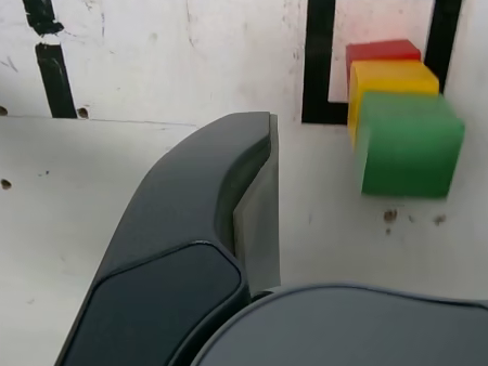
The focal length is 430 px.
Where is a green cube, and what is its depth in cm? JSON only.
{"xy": [409, 132], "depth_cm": 18.4}
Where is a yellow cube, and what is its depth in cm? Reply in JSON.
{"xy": [370, 75], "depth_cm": 22.3}
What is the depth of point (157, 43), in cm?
28.8
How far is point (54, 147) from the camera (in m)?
0.332
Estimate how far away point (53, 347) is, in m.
0.442
